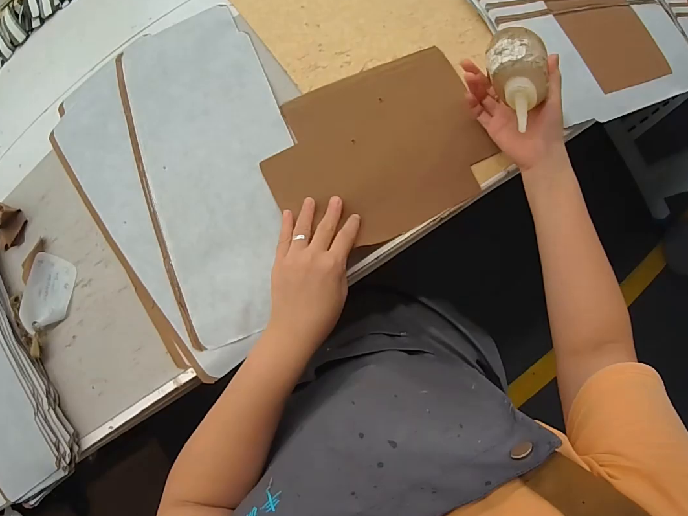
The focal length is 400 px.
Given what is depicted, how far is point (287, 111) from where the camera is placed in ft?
1.41

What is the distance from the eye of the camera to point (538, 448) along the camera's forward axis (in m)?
0.19

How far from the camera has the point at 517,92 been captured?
31.4 centimetres

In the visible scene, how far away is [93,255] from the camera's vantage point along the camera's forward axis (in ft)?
1.38

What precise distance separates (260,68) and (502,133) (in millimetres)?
285

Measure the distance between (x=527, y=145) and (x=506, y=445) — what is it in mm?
282

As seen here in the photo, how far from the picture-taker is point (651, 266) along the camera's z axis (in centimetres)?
106.9

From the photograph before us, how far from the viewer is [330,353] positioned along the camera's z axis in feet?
1.41

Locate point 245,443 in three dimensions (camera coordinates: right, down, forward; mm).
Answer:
(-85, 158, 308)

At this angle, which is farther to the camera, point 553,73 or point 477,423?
point 553,73

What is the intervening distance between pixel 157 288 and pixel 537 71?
1.479 feet

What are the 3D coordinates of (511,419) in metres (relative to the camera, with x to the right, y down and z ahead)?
(0.109, 0.103, 0.227)

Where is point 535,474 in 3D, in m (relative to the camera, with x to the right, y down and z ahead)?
(0.112, 0.124, 0.188)

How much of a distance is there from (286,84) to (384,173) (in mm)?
159

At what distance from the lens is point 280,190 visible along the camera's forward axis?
42.1cm

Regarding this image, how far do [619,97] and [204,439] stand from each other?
0.65m

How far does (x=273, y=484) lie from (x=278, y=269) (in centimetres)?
19.9

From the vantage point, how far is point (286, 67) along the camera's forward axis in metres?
0.43

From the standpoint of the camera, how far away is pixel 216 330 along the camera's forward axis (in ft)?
1.32
